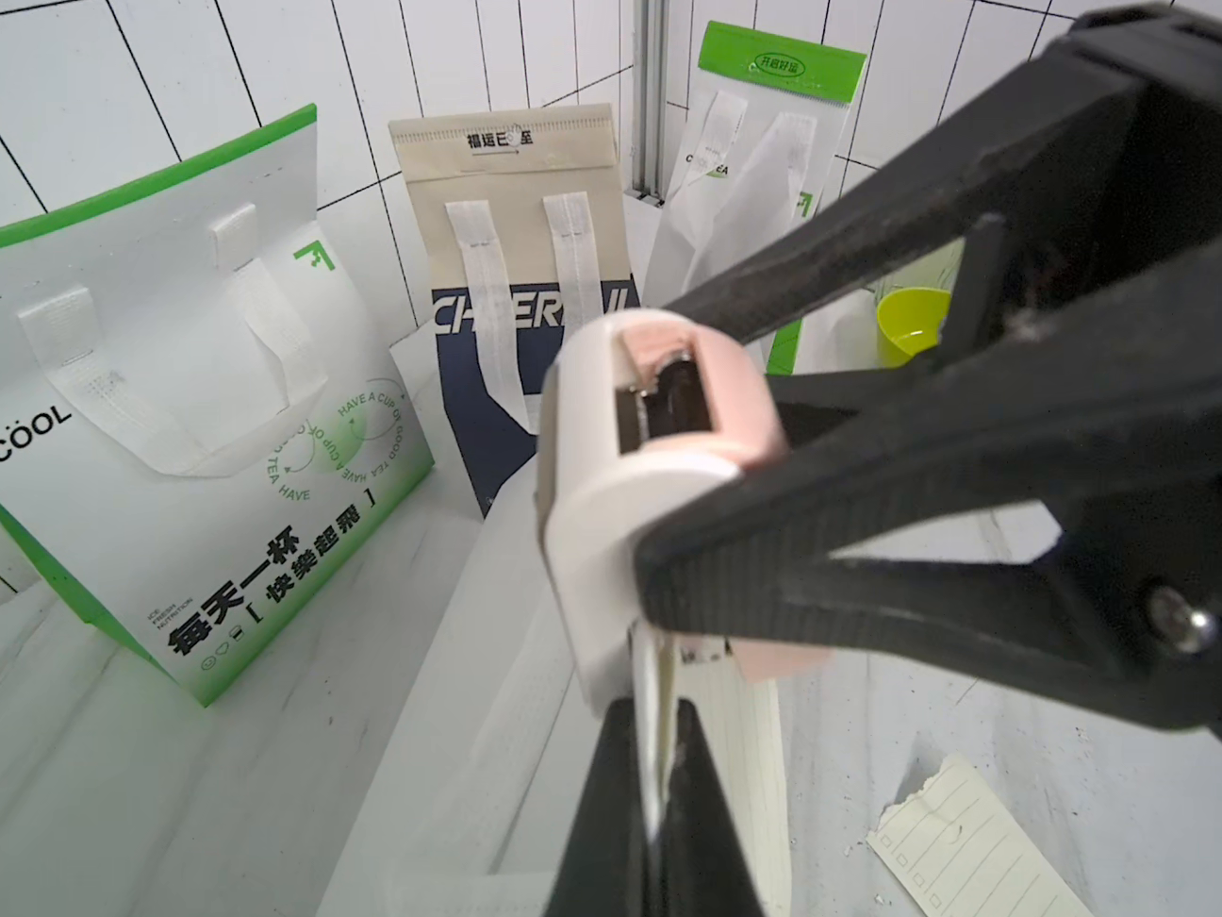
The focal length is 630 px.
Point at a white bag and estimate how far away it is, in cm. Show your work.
Position in the image: (136, 356)
Edges: (67, 207), (227, 684)
Size in pixels = sqrt((227 - 67)^2 + (684 - 207)^2) = 503 px
True size: about 25.9 cm
Distance = focal length * true size / size in pixels = 630 * 25.9 / 503 = 32.4 cm
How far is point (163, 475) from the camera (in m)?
0.327
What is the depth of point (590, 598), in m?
0.084
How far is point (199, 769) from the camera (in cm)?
34.3
